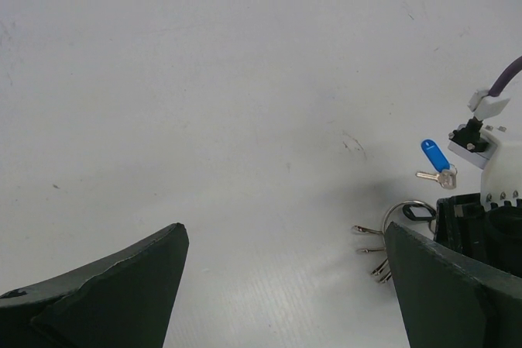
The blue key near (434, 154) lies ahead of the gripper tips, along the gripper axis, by 8.7 in.
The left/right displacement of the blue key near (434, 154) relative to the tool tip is 7.1 in to the right.
